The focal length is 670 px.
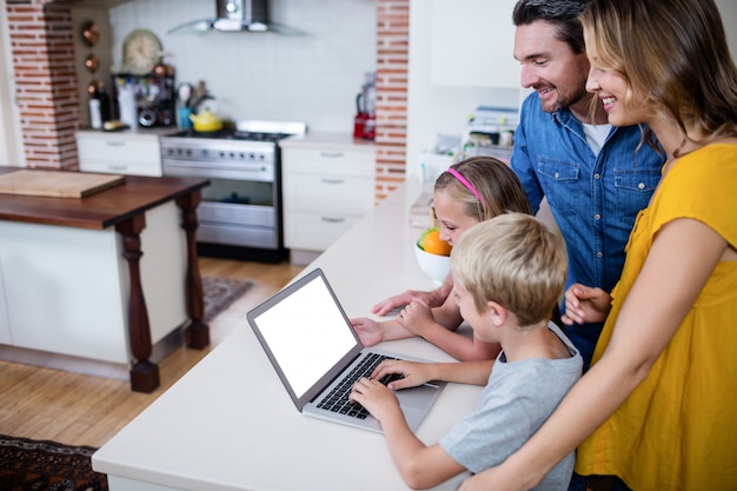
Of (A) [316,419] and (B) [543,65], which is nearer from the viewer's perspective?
(A) [316,419]

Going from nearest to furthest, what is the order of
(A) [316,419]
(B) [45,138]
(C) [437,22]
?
(A) [316,419] < (C) [437,22] < (B) [45,138]

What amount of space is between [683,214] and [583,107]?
0.70 m

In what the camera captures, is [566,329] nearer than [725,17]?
Yes

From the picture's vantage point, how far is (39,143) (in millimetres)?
5035

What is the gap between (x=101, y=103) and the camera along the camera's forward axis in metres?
5.31

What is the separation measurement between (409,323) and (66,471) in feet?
5.59

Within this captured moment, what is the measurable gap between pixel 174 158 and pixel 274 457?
409cm

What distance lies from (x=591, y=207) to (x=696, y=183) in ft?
2.07

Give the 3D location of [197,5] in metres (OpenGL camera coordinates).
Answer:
(-1.34, 1.88, -5.24)

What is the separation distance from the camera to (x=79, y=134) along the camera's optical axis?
5141mm

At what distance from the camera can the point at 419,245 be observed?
6.60 ft

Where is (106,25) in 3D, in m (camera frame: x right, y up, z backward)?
(-2.15, 1.80, -5.48)

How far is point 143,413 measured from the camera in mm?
1304

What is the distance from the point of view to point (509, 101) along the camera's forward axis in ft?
12.5

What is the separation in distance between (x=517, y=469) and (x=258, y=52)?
4.72 m

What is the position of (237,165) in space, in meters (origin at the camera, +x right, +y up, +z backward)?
(-0.93, 0.57, -4.76)

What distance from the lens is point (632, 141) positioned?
154 centimetres

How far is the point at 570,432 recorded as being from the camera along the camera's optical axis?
103cm

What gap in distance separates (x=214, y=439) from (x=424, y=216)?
1.62 metres

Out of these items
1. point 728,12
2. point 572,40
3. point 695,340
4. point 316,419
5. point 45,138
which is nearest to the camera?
point 695,340

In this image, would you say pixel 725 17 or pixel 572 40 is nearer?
pixel 572 40

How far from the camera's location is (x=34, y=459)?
104 inches
